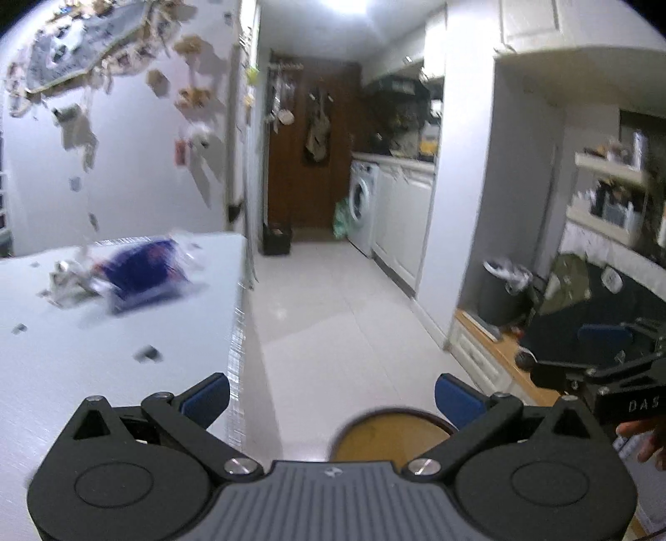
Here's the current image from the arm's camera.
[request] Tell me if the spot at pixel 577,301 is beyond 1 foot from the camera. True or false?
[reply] true
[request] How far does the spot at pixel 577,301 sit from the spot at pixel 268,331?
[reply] They're about 4.8 feet apart.
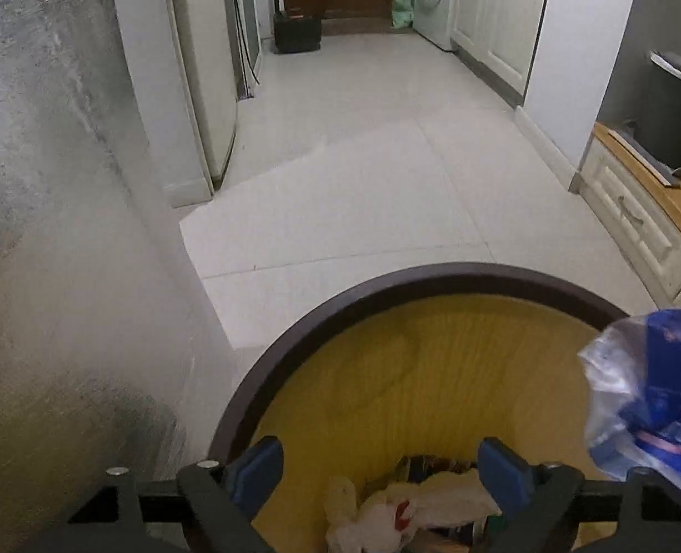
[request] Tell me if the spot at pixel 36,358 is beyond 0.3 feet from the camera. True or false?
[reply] true
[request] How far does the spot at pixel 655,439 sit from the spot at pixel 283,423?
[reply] They're about 0.6 feet apart.
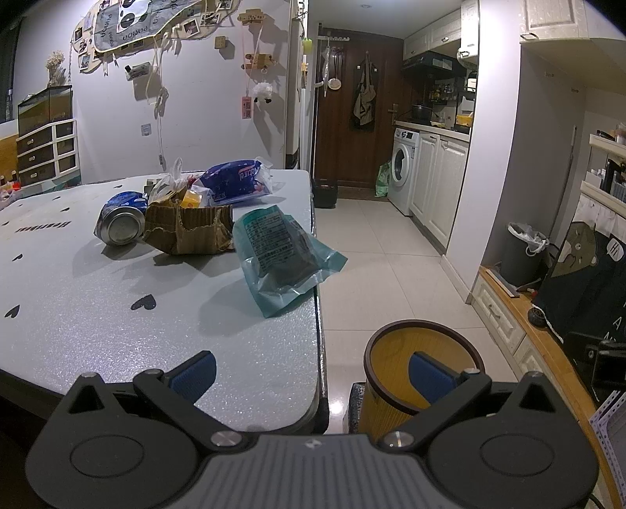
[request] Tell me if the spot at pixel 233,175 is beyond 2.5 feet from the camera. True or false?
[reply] false
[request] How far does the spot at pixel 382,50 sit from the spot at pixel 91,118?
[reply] They're about 9.8 feet apart.
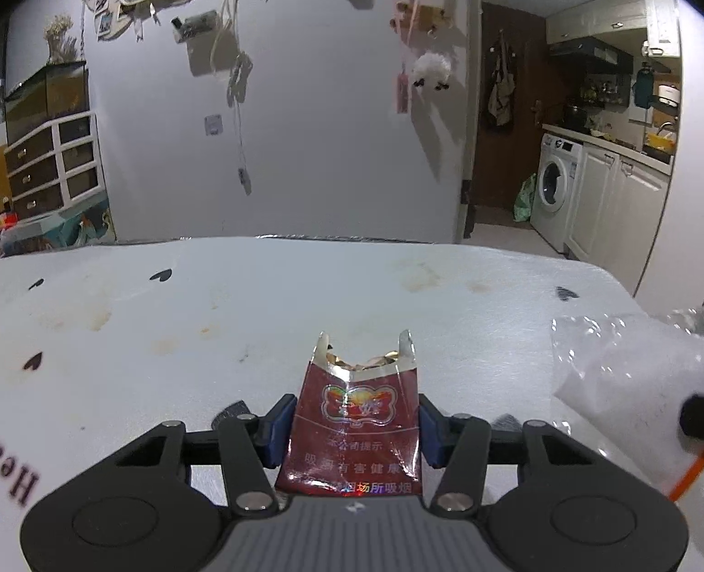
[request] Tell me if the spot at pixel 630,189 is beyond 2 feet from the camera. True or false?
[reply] true
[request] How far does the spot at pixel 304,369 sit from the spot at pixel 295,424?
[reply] They're about 0.3 feet apart.
